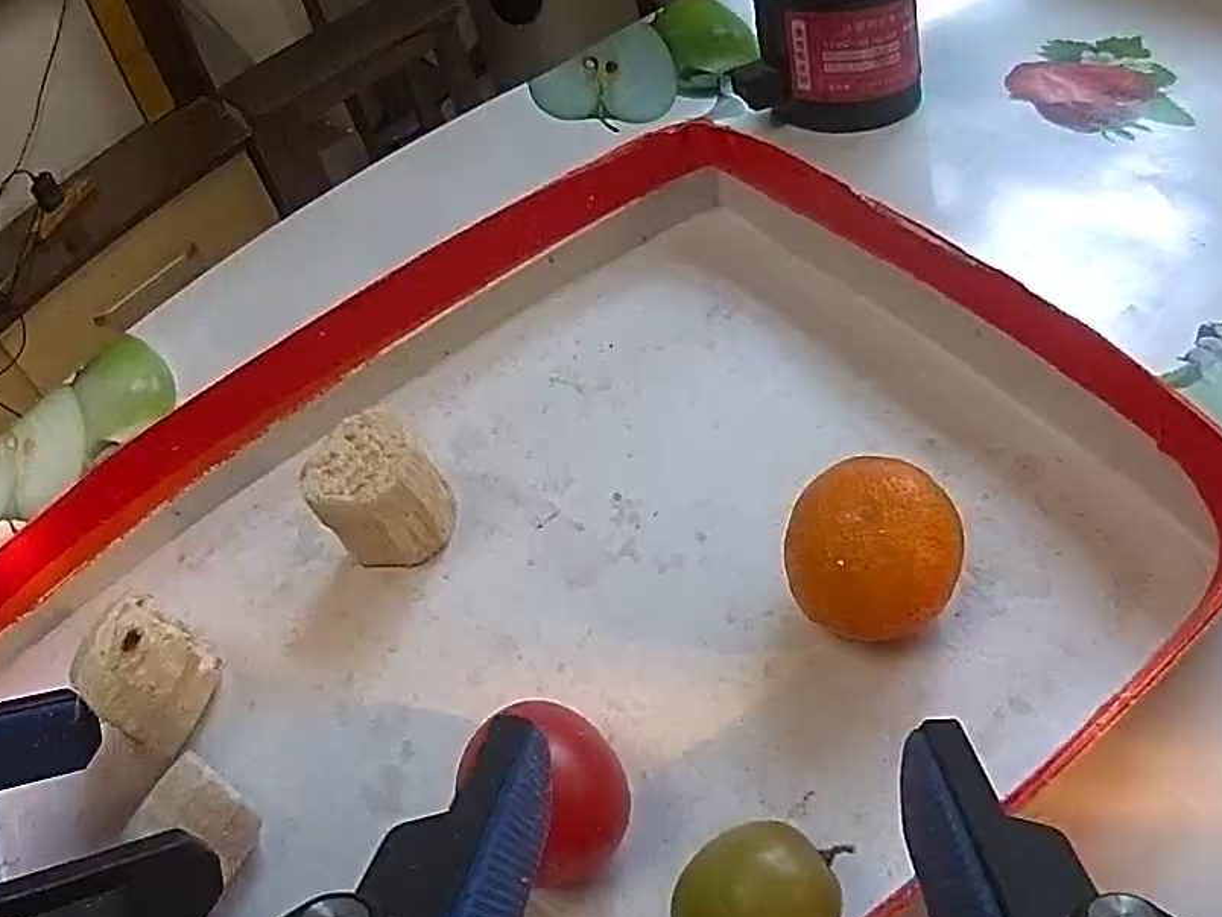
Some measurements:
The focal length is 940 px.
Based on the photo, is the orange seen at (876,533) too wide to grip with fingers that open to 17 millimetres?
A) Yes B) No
A
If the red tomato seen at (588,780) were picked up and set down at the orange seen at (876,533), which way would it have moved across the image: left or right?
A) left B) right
B
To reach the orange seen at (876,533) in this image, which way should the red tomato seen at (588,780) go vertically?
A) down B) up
B
